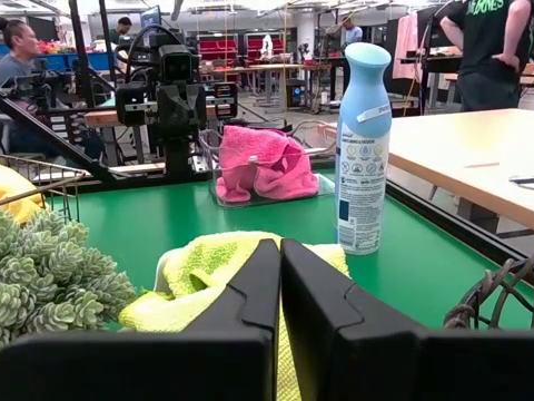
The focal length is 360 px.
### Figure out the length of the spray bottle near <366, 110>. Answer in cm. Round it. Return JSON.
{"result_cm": 25}

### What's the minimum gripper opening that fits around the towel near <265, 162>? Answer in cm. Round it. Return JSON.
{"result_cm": 17}

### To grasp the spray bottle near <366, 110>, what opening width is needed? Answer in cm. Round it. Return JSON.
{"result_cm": 6}

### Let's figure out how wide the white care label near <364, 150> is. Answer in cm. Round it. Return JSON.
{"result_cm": 6}

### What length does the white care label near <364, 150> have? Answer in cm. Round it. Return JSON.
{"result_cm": 15}

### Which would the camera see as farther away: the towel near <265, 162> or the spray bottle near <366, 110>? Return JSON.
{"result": "towel"}

